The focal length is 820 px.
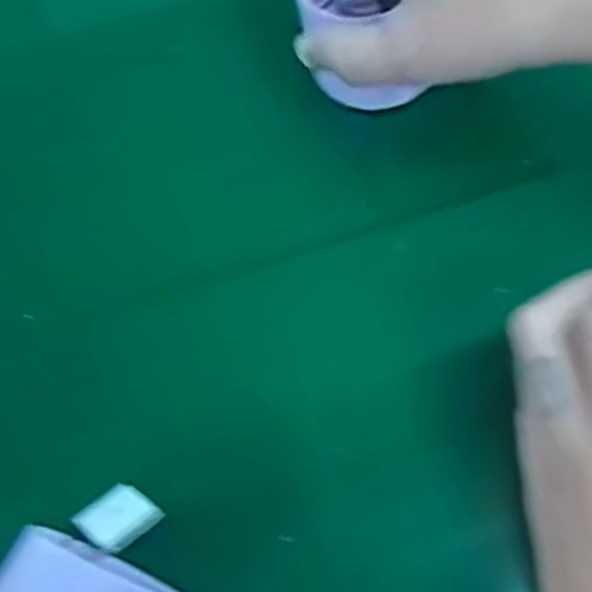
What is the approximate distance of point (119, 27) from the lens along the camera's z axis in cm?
48.9

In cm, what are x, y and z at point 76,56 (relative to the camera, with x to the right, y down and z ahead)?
(-11.1, -12.4, 47.9)

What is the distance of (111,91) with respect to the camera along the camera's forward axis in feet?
1.563

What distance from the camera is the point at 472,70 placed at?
0.278 m

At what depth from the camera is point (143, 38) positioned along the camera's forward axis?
0.487 meters

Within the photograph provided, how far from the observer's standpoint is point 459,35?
274 mm

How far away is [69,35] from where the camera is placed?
1.573ft

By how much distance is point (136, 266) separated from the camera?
451 millimetres

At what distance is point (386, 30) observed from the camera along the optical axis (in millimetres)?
289

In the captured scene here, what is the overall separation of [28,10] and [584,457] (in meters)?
0.383

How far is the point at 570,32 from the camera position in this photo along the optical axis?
0.254 metres

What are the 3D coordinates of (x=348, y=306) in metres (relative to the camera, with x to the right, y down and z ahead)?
(0.023, 0.006, 0.336)

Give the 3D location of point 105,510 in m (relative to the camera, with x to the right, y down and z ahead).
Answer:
(-0.062, 0.073, 0.284)

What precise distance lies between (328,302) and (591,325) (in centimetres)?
13.3
